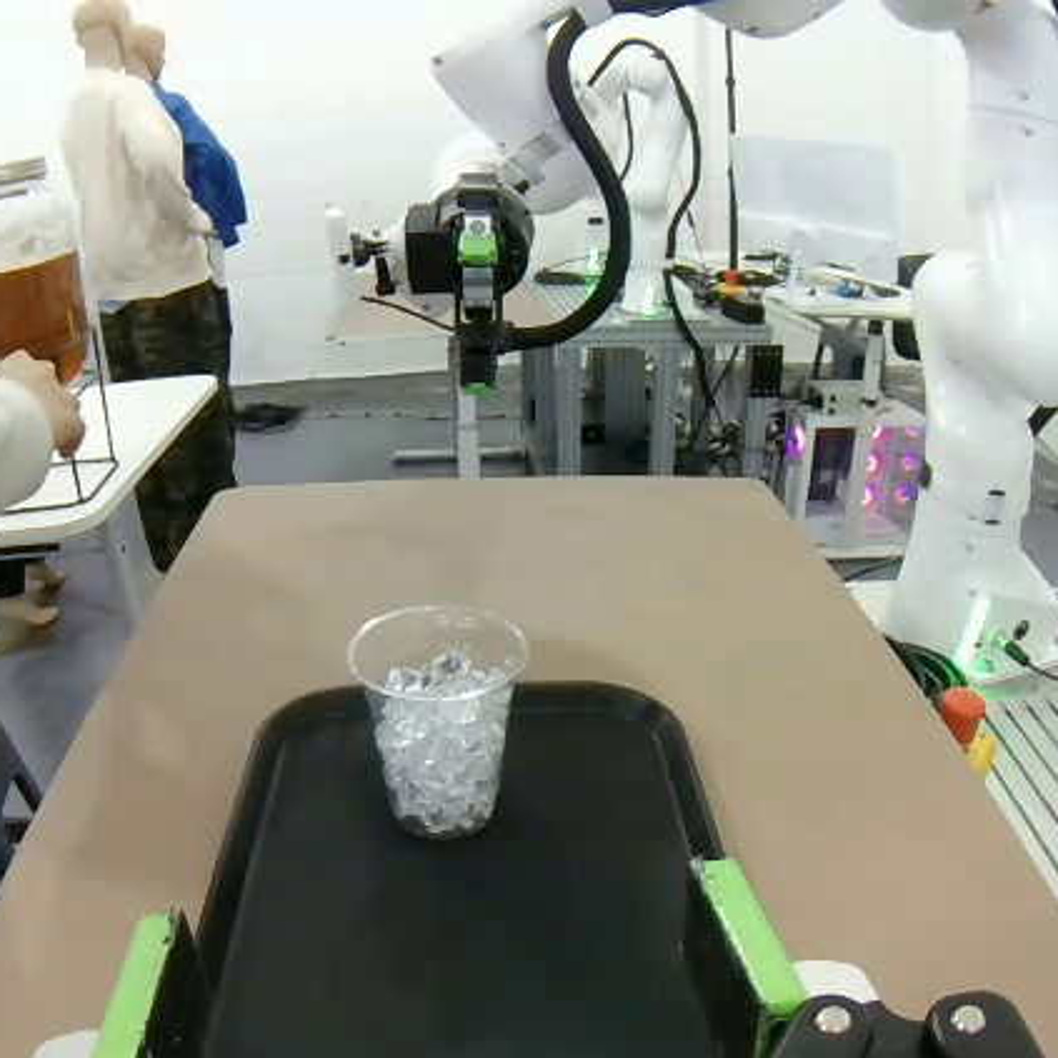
To fit around the cup, the fingers should spread 2.8 in.
Along the camera's viewing axis, the cup is 17.0 in out.
The actual length of the cup is close to 4.7 in.
